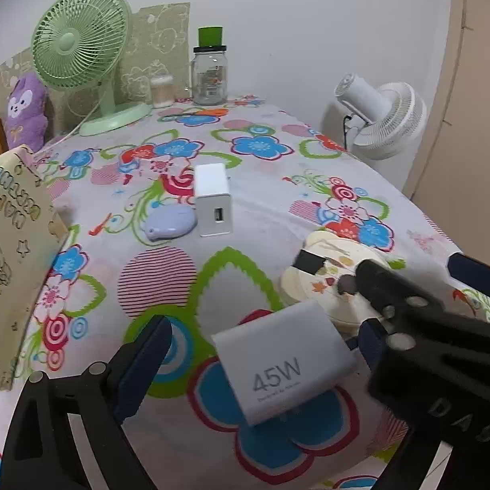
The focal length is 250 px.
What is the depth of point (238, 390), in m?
0.09
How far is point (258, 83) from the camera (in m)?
0.59
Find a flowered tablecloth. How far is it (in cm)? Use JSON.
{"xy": [261, 218], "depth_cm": 20.1}
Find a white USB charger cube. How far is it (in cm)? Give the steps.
Position in the image: (213, 202)
Opposite edges: (194, 201), (231, 198)
Span in the image = √((231 − 194)² + (201 − 198)²) = 37 px
True span ≈ 2.6 cm
Distance from the camera = focal length × true span / span in the image = 250 × 2.6 / 37 = 17.6 cm
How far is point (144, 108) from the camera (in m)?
0.43
